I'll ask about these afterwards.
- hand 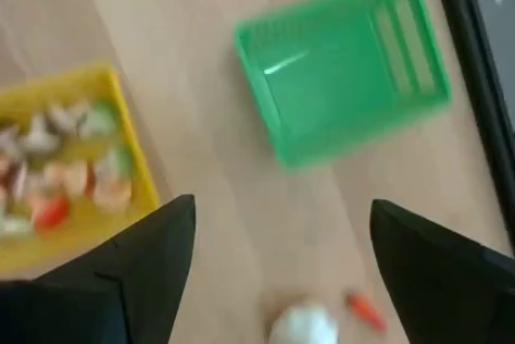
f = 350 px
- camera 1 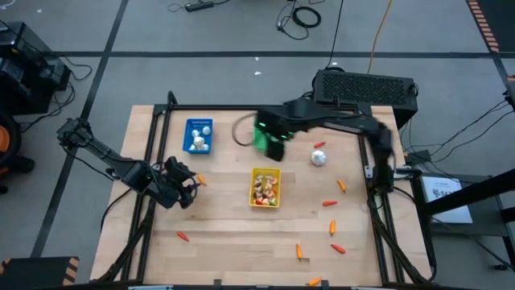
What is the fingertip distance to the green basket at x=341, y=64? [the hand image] Close to 242 mm.
